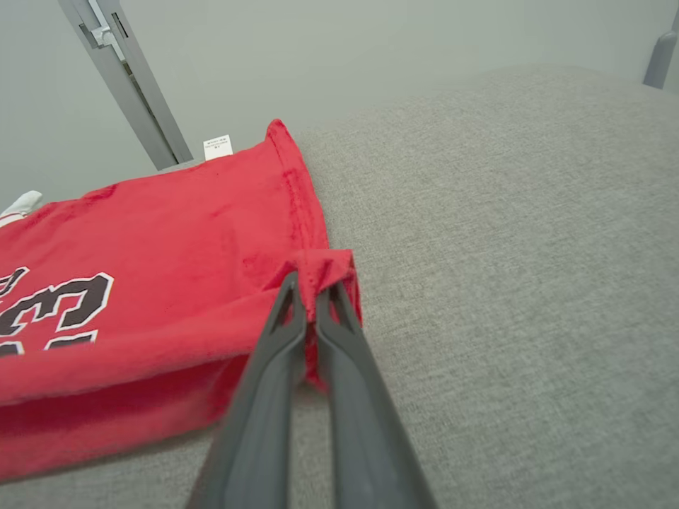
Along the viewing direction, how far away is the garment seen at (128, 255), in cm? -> 21.8
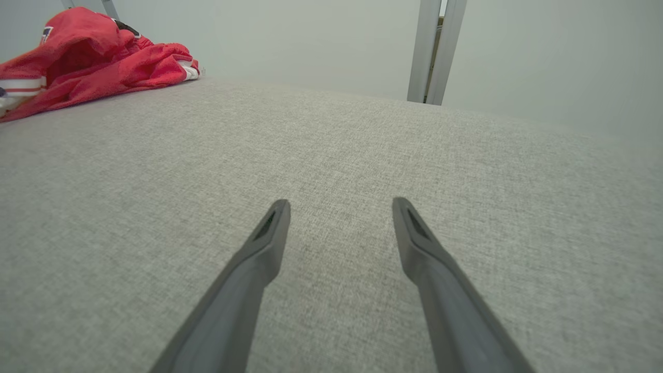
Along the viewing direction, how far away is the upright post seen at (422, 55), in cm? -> 51.0
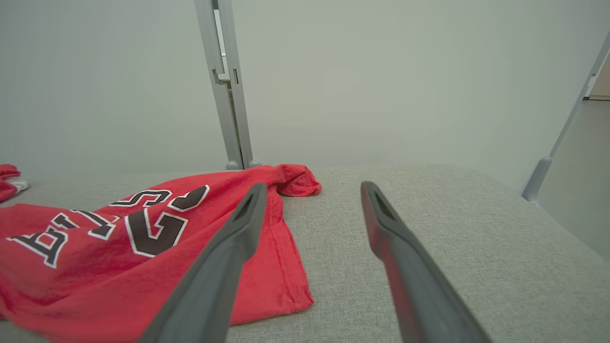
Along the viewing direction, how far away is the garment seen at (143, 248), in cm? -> 21.5
